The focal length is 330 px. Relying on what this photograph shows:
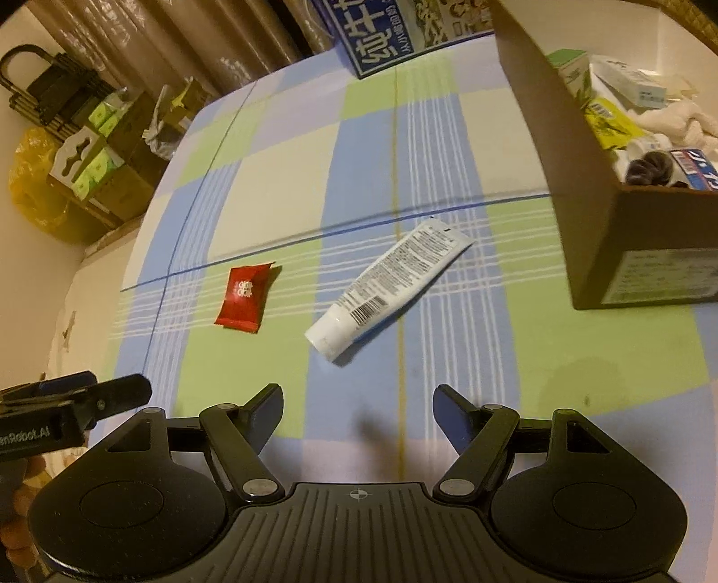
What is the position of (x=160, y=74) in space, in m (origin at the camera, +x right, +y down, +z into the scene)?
(-0.996, -1.191, 1.162)

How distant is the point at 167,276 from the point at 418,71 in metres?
0.424

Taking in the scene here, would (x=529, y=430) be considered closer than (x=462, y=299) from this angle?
Yes

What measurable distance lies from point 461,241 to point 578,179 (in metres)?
0.110

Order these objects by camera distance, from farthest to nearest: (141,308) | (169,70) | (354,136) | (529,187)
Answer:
(169,70) > (141,308) > (354,136) > (529,187)

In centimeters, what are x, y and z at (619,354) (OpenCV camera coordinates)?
(16.8, 2.8, 16.8)

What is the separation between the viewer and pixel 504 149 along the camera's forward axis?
265mm

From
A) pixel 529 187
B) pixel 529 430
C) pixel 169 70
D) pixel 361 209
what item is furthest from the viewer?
pixel 169 70

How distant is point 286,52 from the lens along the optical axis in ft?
3.701

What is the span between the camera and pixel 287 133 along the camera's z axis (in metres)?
0.399

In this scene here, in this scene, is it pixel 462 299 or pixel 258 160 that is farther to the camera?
pixel 258 160

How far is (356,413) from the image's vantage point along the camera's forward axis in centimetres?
22.1

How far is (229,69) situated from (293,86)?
4.092 feet

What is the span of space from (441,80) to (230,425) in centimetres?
43.1

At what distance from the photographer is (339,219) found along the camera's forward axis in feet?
0.983

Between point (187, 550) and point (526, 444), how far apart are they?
84mm

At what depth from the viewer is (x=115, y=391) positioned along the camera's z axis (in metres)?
0.143

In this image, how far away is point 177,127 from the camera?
90.9 centimetres

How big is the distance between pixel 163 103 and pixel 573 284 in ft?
4.308

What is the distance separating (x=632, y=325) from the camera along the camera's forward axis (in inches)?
6.68

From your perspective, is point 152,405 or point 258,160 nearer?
point 152,405

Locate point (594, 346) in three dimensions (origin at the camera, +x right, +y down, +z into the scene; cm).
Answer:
(15.2, 2.3, 17.7)

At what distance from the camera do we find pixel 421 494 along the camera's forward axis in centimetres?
5.6
